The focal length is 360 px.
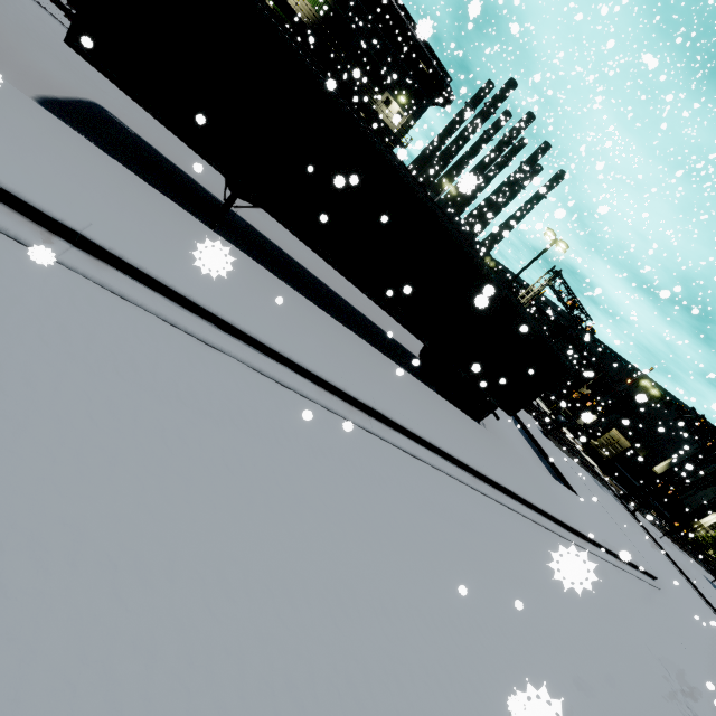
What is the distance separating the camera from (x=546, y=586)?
7.44m

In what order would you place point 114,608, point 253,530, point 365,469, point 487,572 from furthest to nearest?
point 487,572
point 365,469
point 253,530
point 114,608

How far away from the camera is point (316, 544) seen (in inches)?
150

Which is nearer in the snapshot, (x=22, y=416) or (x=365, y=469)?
(x=22, y=416)

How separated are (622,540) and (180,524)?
2095 centimetres

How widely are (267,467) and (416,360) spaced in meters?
3.10

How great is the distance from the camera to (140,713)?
2.04 meters

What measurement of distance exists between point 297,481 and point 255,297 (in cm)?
347

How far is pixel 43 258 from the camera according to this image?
2699mm

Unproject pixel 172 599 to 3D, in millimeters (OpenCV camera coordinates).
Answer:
(-1311, 1707, 2535)

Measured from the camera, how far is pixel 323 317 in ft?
27.0

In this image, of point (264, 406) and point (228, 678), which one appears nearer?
point (228, 678)

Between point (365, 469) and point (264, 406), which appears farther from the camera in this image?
point (365, 469)

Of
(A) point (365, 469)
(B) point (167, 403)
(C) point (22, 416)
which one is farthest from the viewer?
(A) point (365, 469)

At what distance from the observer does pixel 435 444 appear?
770cm

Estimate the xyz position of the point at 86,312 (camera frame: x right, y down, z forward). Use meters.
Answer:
(-2.84, -0.47, 3.74)

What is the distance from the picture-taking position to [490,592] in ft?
18.6

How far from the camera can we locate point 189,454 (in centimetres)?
345

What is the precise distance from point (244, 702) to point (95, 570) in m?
1.34

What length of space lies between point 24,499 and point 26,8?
1311cm

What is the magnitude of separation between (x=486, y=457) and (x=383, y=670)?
7.39 metres

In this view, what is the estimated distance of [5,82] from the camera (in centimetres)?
528

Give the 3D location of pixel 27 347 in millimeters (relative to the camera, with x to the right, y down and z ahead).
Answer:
(-2810, -90, 3043)
